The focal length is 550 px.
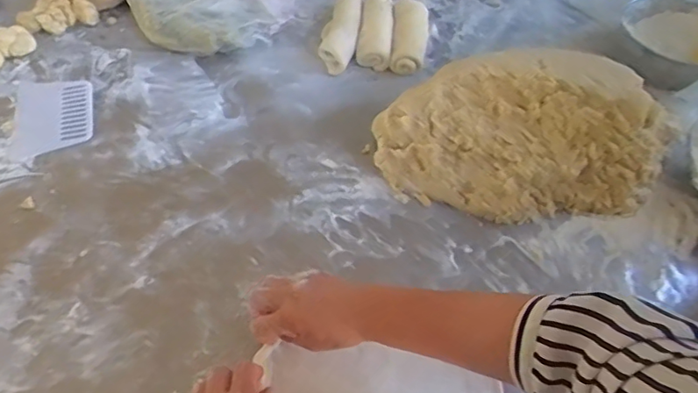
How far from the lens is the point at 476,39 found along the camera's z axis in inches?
38.18

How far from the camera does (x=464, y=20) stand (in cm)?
98.1

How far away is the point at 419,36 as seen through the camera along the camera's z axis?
3.061 feet

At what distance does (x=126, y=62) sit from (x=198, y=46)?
0.407 ft

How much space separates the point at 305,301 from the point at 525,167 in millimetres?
361

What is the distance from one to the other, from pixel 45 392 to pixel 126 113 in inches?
16.65

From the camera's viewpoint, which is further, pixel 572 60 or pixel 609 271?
pixel 572 60

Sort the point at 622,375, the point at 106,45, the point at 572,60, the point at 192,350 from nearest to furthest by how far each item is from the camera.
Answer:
the point at 622,375
the point at 192,350
the point at 572,60
the point at 106,45

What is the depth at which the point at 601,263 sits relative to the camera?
698 millimetres

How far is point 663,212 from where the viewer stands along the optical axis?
734mm

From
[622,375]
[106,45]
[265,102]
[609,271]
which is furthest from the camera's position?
[106,45]

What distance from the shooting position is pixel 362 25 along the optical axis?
36.87 inches

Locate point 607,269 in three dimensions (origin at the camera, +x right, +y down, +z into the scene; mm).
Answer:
(323, 92, 691)

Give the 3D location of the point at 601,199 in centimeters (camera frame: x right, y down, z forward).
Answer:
(33.4, 0.4, 73.2)

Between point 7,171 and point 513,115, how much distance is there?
2.294ft

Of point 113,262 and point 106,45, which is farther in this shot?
point 106,45

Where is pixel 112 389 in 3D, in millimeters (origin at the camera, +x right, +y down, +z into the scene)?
(-256, 209, 599)

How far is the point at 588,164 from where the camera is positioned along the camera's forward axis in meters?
0.728

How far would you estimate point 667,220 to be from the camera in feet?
2.395

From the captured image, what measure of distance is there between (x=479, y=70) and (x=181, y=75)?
0.465 m

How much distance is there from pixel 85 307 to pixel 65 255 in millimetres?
80

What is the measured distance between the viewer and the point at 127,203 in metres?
0.740

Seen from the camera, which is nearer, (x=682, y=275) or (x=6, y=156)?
(x=682, y=275)
